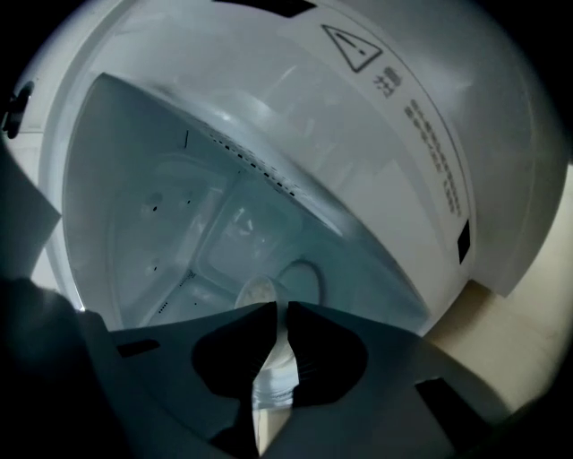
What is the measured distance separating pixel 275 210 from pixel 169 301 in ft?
0.963

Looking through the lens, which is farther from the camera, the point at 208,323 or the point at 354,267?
the point at 354,267

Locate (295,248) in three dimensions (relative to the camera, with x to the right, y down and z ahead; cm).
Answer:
(2.5, 3.0, 27.6)

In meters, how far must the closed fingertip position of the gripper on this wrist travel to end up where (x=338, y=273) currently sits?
0.085

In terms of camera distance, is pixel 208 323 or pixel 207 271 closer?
pixel 208 323

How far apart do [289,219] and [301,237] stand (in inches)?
1.81

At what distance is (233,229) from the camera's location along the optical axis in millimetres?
296

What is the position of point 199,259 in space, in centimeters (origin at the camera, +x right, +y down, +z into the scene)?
(-21.4, 6.4, 31.0)

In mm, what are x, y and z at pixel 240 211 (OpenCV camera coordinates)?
(-94, -50, 284)

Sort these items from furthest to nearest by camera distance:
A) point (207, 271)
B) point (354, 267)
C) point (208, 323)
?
point (207, 271)
point (354, 267)
point (208, 323)

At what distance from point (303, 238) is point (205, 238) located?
21.7 centimetres

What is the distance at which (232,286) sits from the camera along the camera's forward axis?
13.49 inches

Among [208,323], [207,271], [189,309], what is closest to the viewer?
[208,323]

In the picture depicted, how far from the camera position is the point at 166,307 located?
196 millimetres

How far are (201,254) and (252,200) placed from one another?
7.25 inches

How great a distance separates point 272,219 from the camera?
0.956ft

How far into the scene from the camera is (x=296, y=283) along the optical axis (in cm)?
20.7

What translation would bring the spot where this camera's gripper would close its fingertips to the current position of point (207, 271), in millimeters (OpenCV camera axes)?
(-195, 45, 219)

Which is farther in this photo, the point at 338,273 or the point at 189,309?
the point at 189,309

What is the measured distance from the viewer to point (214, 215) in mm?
264

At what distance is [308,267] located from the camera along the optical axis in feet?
0.677

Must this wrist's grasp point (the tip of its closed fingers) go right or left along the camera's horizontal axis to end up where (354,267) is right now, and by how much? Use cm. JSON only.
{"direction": "right", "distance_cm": 8.5}

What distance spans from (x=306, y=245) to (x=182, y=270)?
0.876 ft

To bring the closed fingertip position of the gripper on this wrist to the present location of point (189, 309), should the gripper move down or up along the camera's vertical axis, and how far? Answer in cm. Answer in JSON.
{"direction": "down", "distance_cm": 11.1}

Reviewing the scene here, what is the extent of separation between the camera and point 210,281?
33.1cm

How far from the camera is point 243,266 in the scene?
326mm

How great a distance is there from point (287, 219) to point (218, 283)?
25.4 centimetres
